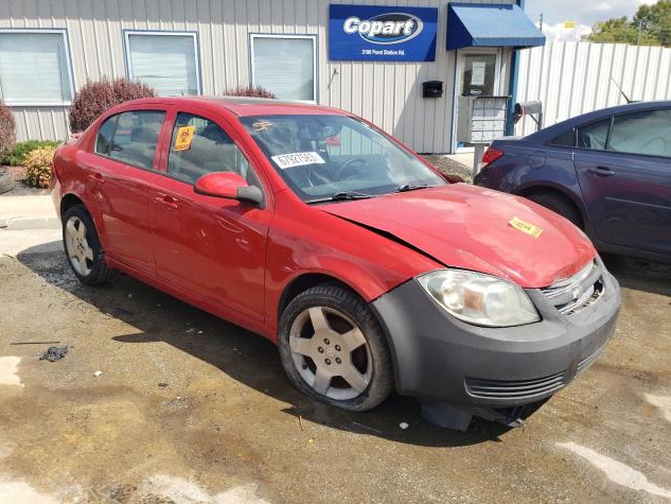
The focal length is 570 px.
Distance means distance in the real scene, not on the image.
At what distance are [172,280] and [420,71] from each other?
9.30m

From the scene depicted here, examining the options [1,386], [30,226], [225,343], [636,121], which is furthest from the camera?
[30,226]

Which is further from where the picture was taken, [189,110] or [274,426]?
[189,110]

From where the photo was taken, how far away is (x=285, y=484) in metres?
2.48

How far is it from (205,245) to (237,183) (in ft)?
1.62

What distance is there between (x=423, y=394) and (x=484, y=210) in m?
1.14

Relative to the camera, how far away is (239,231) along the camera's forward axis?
10.6 feet

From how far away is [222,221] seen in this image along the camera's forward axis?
3309 millimetres

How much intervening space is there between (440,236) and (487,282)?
350 millimetres

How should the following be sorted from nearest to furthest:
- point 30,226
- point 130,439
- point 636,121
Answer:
point 130,439 < point 636,121 < point 30,226

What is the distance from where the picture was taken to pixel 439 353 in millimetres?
2544

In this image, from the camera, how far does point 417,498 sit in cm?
240

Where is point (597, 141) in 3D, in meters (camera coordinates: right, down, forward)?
(2.33, -0.98, 5.09)

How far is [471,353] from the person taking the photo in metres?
2.50

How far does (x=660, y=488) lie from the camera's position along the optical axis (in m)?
2.48

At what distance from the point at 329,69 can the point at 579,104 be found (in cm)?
600

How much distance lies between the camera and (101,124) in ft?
15.3

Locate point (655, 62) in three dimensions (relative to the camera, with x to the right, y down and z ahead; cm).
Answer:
(751, -445, 1343)

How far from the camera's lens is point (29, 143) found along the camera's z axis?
32.9 feet

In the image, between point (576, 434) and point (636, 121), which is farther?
point (636, 121)

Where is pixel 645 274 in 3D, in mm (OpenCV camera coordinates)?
(2934, 211, 5431)

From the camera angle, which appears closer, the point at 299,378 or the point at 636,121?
the point at 299,378

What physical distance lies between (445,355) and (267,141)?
5.48 ft
